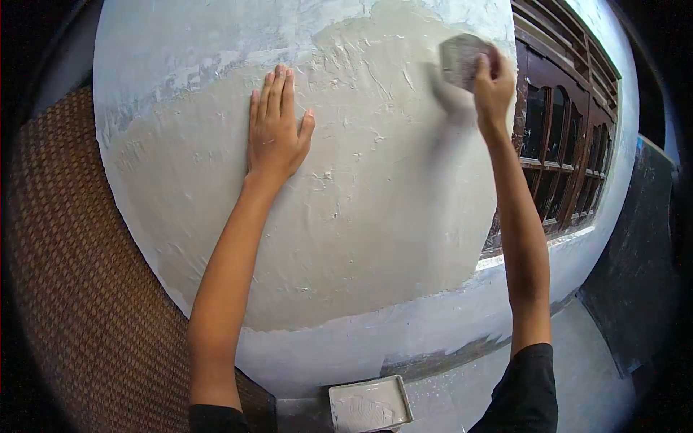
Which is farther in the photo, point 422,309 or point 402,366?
point 402,366

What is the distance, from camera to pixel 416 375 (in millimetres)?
1143

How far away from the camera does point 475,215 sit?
0.444 m

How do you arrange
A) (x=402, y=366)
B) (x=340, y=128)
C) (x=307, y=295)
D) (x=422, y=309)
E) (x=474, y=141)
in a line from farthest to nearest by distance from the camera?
(x=402, y=366) > (x=422, y=309) > (x=307, y=295) > (x=474, y=141) > (x=340, y=128)

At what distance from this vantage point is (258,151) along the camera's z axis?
27.5 cm

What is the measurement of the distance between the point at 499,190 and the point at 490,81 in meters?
0.159

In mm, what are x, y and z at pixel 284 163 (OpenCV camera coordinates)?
(-83, -79, 282)

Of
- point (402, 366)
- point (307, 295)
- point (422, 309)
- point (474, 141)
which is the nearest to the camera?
point (474, 141)

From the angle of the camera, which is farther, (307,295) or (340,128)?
(307,295)

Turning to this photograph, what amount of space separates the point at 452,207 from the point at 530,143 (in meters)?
0.331

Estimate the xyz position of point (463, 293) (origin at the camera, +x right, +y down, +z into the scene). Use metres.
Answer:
(0.377, 0.230, 0.618)

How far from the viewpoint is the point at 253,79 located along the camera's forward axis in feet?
0.851

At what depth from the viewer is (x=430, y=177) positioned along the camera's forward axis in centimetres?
39.1

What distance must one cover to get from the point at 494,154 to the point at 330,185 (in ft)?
0.880

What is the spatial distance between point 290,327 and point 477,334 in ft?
3.048

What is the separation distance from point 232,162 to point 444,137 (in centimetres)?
36.7

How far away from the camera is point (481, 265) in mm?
580

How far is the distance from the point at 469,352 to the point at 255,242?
1.447 metres

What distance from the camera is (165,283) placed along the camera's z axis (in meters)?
0.435

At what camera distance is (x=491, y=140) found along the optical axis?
24.6cm

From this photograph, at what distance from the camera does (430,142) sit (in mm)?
352

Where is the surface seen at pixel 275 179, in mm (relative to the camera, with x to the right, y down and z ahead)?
(-93, -57, 280)
